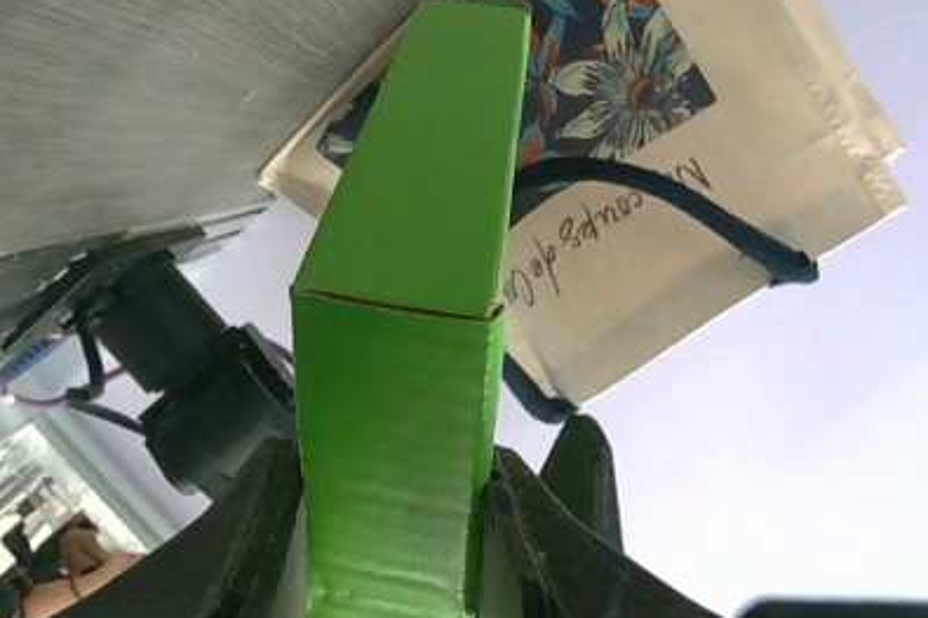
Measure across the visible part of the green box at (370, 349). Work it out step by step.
Physical size ≈ 2.5 cm
Opposite edges: (295, 343), (501, 360)
Size in pixels = sqrt((501 - 295)^2 + (360 - 343)^2) = 207 px
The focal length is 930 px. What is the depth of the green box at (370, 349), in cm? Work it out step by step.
Distance from the camera = focal length * physical size / size in pixels = 930 * 2.5 / 207 = 11.2 cm
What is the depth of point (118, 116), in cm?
30.5
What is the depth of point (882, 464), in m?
0.837
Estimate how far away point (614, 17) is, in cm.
49.6
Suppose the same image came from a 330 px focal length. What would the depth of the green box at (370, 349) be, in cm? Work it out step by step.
Distance from the camera = focal length * physical size / size in pixels = 330 * 2.5 / 207 = 4.0 cm
